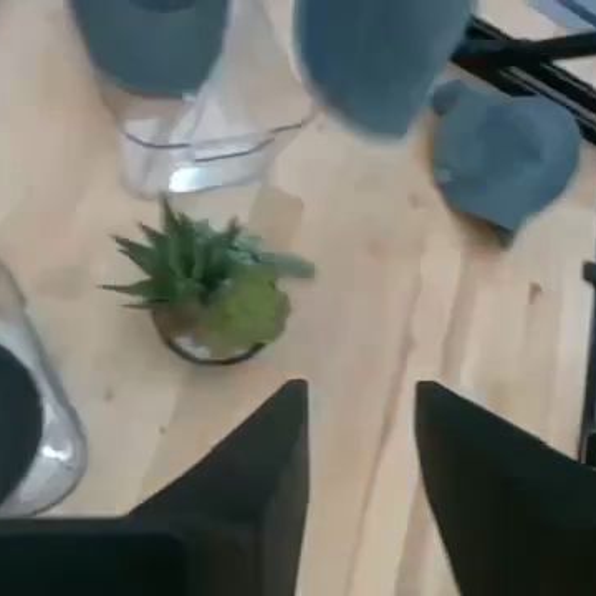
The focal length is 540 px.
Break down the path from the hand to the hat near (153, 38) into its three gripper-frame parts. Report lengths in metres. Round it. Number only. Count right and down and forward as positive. (-0.13, -0.11, 0.38)
